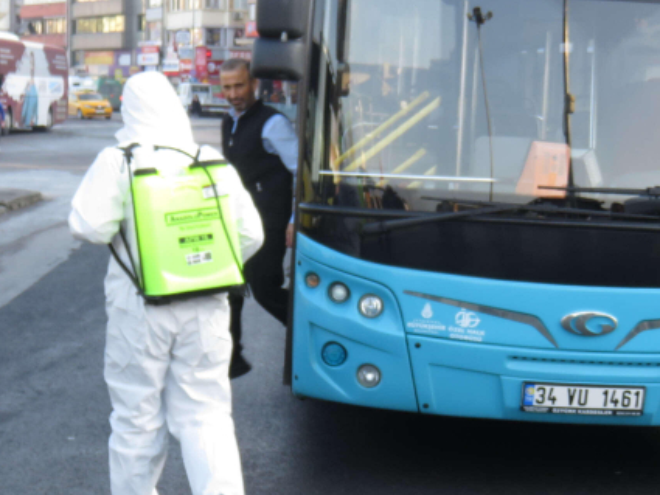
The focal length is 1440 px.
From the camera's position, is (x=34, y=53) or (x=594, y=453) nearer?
(x=594, y=453)

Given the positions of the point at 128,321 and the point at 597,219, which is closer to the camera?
the point at 128,321

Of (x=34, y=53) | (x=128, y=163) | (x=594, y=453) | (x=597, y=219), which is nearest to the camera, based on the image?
(x=128, y=163)

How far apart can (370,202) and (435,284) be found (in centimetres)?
43

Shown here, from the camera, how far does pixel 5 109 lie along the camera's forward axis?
161ft

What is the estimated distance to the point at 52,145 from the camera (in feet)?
140

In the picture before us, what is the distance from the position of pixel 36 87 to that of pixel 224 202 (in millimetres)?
50957

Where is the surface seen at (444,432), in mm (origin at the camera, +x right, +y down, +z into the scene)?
(558, 897, 6981)

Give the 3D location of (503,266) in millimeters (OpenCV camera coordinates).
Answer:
(685, 73, 5656)

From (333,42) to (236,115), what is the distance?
225cm

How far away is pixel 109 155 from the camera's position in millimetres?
4739

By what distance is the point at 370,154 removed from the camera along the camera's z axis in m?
5.86

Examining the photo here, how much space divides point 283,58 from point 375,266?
971 millimetres

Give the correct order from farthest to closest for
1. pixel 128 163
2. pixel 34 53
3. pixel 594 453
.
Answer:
pixel 34 53 → pixel 594 453 → pixel 128 163

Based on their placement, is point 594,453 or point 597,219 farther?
point 594,453

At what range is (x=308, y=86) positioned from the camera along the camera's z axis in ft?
19.7

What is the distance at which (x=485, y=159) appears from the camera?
5.75m

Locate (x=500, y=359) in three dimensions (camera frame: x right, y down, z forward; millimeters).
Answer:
(672, 440, 5651)

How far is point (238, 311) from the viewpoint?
23.9 feet

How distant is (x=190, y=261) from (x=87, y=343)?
4.80 meters

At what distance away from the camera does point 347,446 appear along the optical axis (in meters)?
6.59

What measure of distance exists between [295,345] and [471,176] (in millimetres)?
1043

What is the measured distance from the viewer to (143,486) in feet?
15.8
